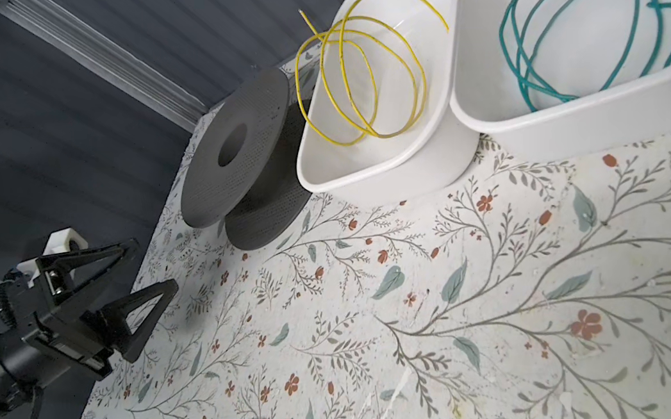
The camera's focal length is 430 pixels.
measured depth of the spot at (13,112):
723 mm
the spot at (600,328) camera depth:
220 mm
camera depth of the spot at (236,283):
515 mm
